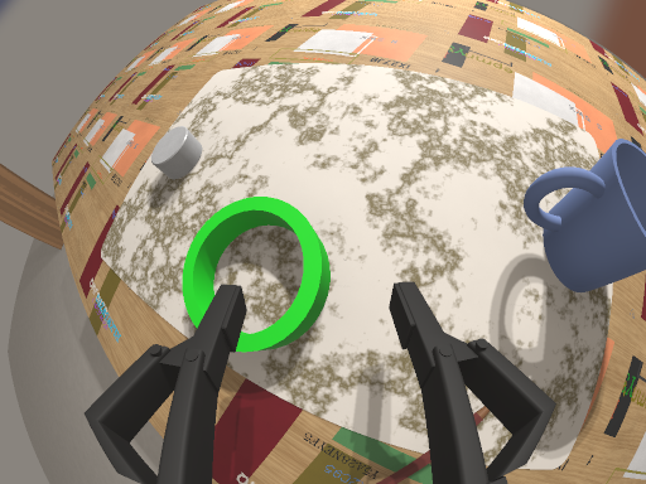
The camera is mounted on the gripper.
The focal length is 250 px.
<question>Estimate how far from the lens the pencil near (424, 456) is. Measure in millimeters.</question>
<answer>Maybe 98 mm.</answer>
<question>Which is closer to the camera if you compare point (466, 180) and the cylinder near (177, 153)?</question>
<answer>Point (466, 180), by the look of it.</answer>
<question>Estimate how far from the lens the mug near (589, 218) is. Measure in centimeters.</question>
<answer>Roughly 7.9 cm from the viewpoint.</answer>
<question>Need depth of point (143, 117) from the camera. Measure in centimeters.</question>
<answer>Depth: 31.2 cm.</answer>
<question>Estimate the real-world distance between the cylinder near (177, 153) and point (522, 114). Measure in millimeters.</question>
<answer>I get 322 mm.</answer>
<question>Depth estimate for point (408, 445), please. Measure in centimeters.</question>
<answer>About 10.8 cm from the camera.</answer>
